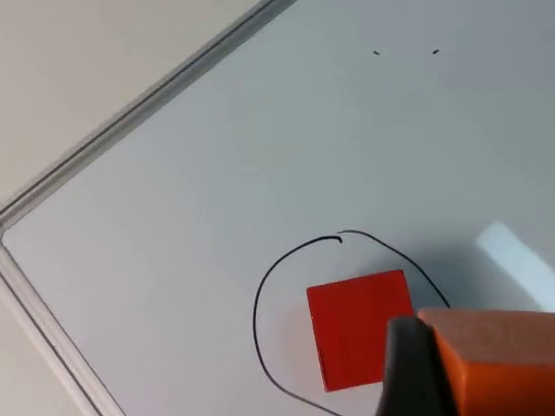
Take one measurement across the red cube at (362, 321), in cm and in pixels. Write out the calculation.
Physical span ≈ 4.8 cm
Opposite edges: (354, 279), (375, 382)
Apparent span = √((375 - 354)² + (382 - 279)²) = 105 px
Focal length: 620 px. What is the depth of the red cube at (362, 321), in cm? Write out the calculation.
Depth = focal length · physical span / apparent span = 620 · 4.8 / 105 = 28.3 cm
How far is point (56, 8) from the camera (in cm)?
45.1
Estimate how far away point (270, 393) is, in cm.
34.2
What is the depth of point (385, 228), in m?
0.369
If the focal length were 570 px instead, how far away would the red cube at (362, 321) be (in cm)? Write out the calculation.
Depth = focal length · physical span / apparent span = 570 · 4.8 / 105 = 26.1 cm
